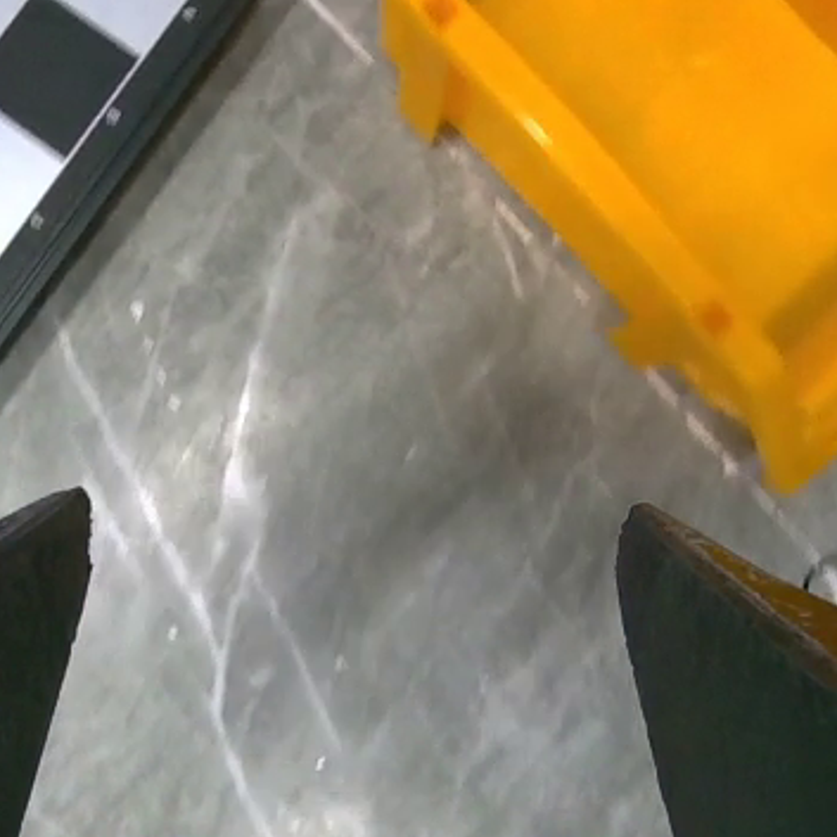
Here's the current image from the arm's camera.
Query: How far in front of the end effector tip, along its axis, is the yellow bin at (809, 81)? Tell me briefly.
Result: Still 7 inches.
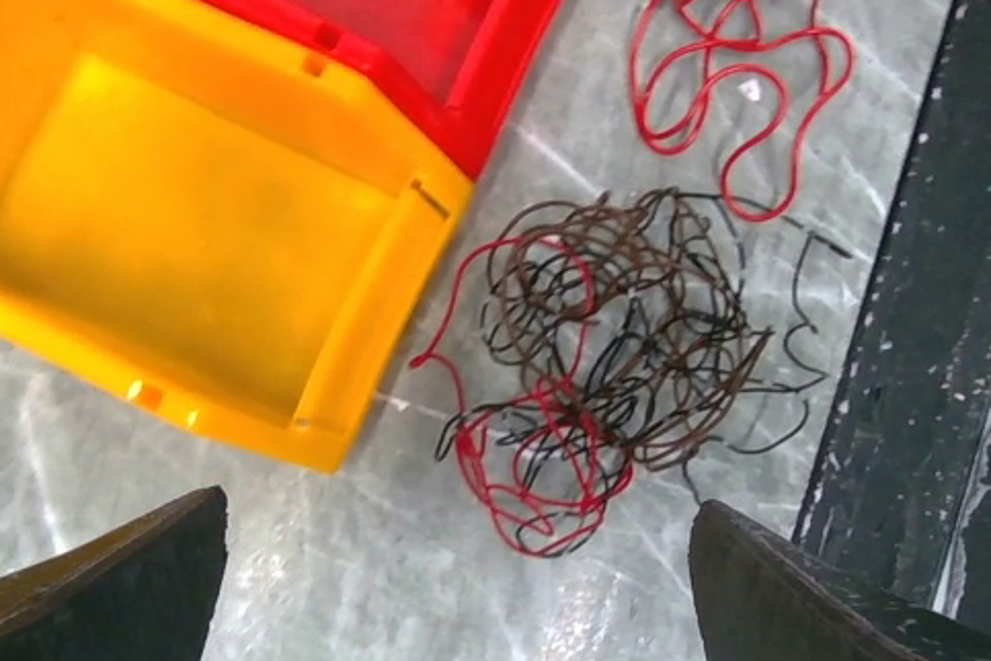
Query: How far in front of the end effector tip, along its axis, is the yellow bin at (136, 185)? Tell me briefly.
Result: Still 7 inches.
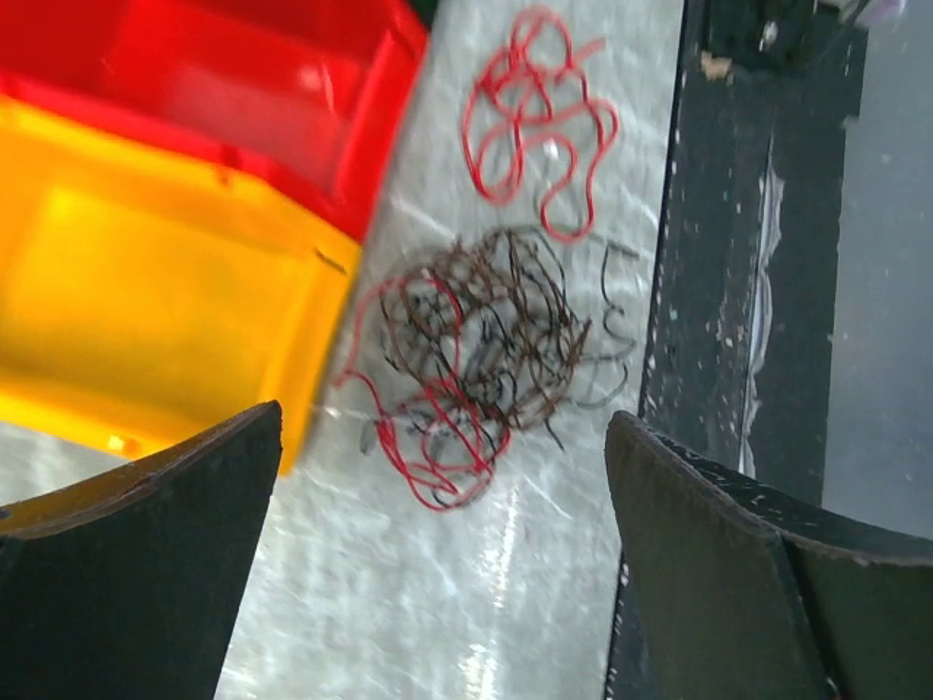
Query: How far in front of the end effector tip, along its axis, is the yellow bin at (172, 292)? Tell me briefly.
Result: Still 5 inches.
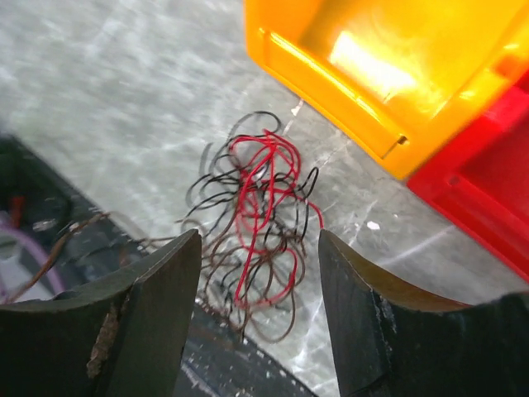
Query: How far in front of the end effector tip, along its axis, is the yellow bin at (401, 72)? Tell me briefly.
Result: Still 4 inches.
